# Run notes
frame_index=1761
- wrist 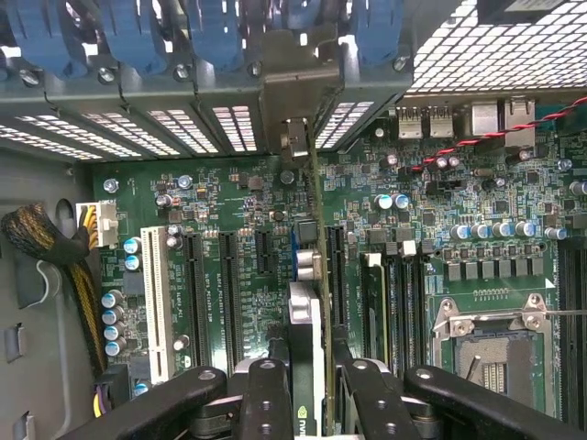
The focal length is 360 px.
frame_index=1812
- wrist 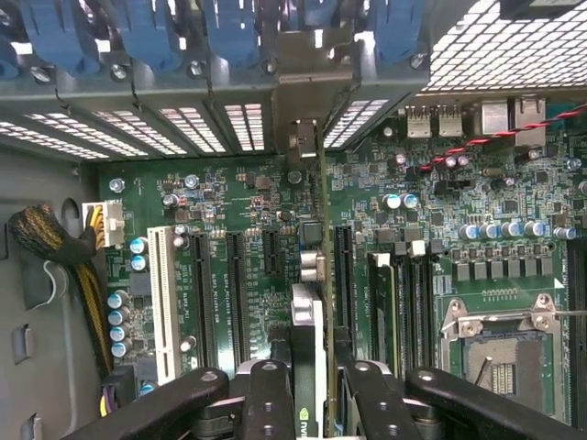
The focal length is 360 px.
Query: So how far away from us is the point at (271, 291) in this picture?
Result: Seen from the camera, the point at (271, 291) lies at a depth of 21 cm.
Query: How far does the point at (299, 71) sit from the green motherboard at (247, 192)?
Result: The green motherboard at (247, 192) and the point at (299, 71) are 12 cm apart.
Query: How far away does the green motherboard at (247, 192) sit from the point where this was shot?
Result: From the lens, the green motherboard at (247, 192) is about 21 cm away.
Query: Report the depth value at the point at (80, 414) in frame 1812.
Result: The point at (80, 414) in frame 1812 appears at a camera distance of 18 cm.
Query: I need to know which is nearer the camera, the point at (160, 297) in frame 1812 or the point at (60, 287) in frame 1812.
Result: Checking the point at (160, 297) in frame 1812 against the point at (60, 287) in frame 1812, the one with less depth is the point at (60, 287) in frame 1812.
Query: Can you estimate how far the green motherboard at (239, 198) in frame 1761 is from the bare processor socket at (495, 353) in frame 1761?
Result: From the bare processor socket at (495, 353) in frame 1761 to the green motherboard at (239, 198) in frame 1761 it is 18 cm.
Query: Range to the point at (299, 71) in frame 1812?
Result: The estimated depth of the point at (299, 71) in frame 1812 from the camera is 10 cm.
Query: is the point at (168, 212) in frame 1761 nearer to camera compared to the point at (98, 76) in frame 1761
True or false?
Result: False.
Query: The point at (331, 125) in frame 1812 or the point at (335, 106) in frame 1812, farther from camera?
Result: Of the point at (331, 125) in frame 1812 and the point at (335, 106) in frame 1812, the one with the larger depth is the point at (331, 125) in frame 1812.
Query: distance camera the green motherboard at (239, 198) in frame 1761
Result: The photo places the green motherboard at (239, 198) in frame 1761 at a depth of 21 cm.
